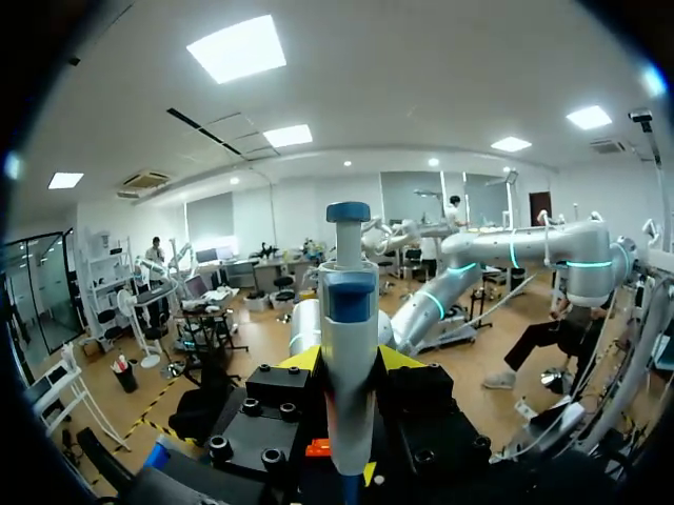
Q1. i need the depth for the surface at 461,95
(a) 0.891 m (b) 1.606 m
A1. b

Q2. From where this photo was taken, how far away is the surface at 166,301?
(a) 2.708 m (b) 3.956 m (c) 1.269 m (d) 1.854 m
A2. a

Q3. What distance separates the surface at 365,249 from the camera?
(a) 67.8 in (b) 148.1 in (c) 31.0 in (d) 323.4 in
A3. a

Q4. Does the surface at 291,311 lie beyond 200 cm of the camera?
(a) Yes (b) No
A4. a

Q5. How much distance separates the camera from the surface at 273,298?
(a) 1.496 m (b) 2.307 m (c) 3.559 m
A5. c

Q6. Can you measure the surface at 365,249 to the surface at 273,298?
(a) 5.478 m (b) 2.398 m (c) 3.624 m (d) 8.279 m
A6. b

